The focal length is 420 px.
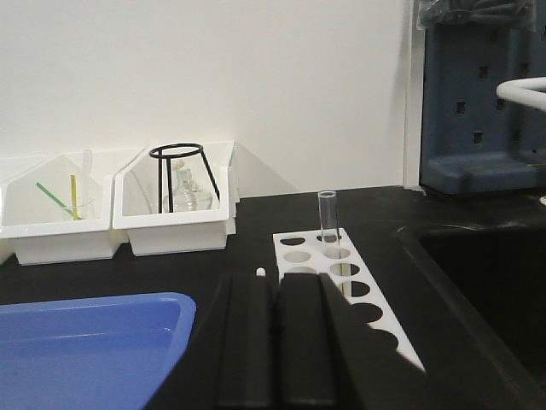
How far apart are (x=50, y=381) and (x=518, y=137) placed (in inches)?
30.80

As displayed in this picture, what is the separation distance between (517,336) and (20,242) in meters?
0.722

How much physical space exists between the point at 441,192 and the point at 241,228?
0.342 metres

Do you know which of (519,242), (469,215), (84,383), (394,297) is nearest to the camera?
(84,383)

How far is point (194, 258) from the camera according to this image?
1.896 feet

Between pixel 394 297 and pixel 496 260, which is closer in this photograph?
pixel 394 297

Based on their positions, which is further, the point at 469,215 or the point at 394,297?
the point at 469,215

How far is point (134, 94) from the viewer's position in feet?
2.406

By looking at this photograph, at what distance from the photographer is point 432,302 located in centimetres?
44.7

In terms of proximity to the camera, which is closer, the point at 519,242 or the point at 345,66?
the point at 519,242

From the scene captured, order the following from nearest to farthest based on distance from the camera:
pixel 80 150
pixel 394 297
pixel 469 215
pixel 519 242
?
pixel 394 297 → pixel 519 242 → pixel 469 215 → pixel 80 150

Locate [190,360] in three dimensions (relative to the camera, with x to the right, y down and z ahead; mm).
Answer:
(-15, 31, 79)

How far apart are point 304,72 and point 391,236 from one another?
0.321 meters

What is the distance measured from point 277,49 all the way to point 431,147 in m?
0.318

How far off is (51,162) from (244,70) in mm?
356

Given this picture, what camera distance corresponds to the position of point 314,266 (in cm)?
34.6

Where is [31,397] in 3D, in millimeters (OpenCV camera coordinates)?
(-204, 174, 361)

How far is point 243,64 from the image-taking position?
725 millimetres

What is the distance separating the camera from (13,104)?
2.395 ft

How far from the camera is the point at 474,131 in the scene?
750mm

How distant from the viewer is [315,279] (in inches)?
4.33

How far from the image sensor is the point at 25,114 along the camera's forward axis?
2.417 feet

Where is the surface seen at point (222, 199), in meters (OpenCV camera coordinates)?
(-0.067, 0.010, 0.565)
